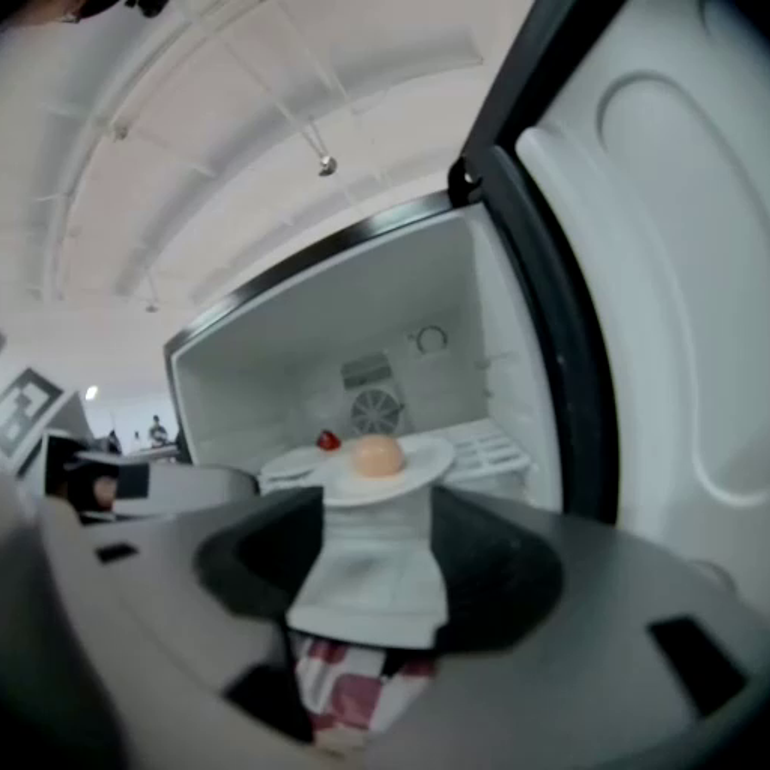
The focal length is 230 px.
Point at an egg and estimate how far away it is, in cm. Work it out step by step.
Position in the image: (376, 456)
Edge pixels: (351, 456), (403, 456)
Apparent span = 403 - 351 = 52 px
Actual span ≈ 5.0 cm
Depth = focal length · actual span / apparent span = 230 · 5.0 / 52 = 22.1 cm
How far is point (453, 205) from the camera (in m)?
0.14
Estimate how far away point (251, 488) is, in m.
0.12
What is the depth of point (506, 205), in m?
0.09
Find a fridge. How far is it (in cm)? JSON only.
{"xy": [551, 271], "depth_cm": 7.8}
